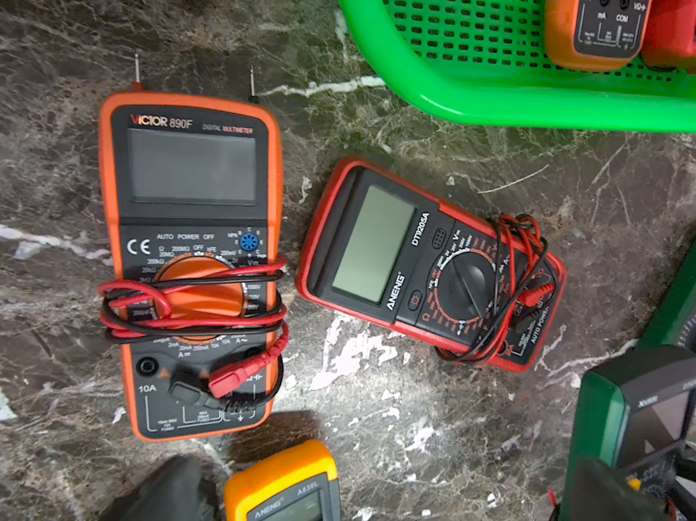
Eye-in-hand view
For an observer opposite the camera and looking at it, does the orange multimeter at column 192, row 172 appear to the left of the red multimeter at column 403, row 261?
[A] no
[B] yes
A
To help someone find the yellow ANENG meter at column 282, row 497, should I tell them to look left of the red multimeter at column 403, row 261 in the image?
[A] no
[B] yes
B
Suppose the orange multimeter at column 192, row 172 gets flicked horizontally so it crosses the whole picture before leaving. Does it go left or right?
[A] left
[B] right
B
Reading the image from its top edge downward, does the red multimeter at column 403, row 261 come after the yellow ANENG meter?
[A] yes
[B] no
B
